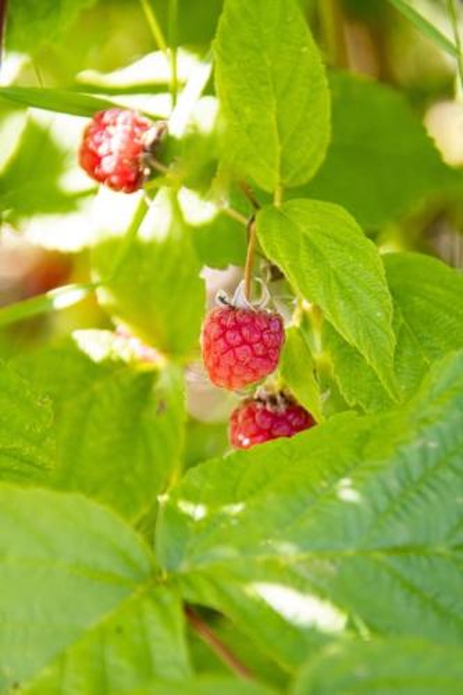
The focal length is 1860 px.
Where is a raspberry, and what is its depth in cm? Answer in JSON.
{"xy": [267, 421], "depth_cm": 39.4}
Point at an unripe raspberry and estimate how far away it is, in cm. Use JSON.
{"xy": [241, 345], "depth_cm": 36.7}
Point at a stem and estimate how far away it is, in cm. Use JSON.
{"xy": [250, 257], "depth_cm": 37.6}
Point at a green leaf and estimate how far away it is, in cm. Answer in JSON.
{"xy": [334, 274], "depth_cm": 36.1}
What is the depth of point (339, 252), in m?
0.364
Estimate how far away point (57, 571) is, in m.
0.324
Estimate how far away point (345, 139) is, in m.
0.491
